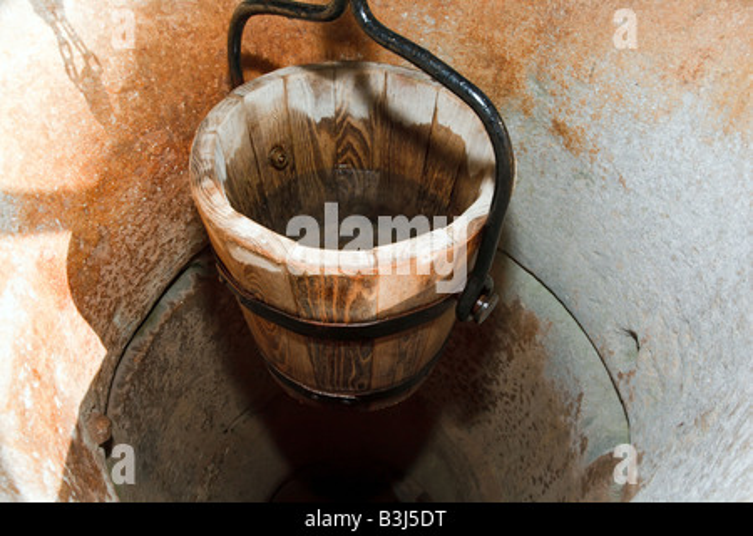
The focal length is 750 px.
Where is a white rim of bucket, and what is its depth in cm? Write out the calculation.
Pixel: (325, 257)
Edge pixels: (191, 173), (482, 226)
Apparent size = sqrt((482 - 191)**2 + (226 - 173)**2) = 296 px
Actual size ~ 27.0 cm
Depth = focal length * actual size / apparent size = 750 * 27.0 / 296 = 68.4 cm
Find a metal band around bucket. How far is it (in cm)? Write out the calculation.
Pixel: (335, 327)
Edge pixels: (220, 278), (440, 315)
Apparent size = sqrt((440 - 220)**2 + (315 - 278)**2) = 223 px
Actual size ~ 22.0 cm
Depth = focal length * actual size / apparent size = 750 * 22.0 / 223 = 74.0 cm
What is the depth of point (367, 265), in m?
0.67
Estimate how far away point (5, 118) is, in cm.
71.0
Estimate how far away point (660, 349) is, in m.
0.87
